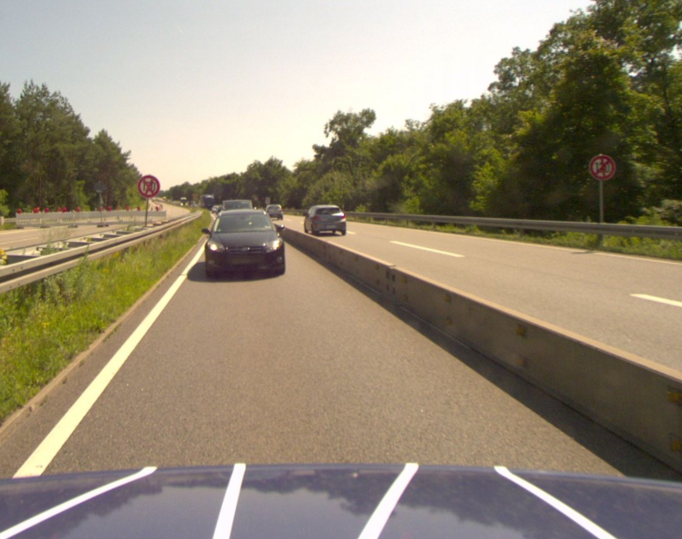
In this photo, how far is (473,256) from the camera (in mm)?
15861

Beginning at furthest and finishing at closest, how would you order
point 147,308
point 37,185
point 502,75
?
point 37,185, point 502,75, point 147,308

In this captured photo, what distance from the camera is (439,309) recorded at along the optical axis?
6.32 m

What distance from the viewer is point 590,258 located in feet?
50.3

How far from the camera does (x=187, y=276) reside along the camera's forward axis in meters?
12.0

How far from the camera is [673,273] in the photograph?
12.4 meters

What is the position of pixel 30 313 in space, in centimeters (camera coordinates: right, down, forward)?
(-396, 59, 592)

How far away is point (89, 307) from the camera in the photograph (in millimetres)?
6569

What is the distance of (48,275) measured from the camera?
21.2ft

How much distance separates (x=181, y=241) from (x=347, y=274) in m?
10.5

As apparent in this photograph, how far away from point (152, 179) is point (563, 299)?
11.6 metres

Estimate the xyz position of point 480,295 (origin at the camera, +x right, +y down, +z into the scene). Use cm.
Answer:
(227, 39, 963)

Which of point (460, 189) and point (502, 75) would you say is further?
point (502, 75)

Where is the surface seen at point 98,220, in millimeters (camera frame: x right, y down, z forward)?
(-16390, -3159, 31541)

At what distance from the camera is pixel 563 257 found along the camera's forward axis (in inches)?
607

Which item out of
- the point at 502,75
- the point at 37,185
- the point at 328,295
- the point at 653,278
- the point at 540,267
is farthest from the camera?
the point at 37,185

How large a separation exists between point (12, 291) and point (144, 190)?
10.5 metres

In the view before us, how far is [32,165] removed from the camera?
50.1m

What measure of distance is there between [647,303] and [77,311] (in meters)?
8.60

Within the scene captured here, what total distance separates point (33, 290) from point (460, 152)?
111ft

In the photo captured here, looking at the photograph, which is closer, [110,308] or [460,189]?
[110,308]

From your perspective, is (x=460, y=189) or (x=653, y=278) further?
(x=460, y=189)

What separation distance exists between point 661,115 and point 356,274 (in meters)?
30.2
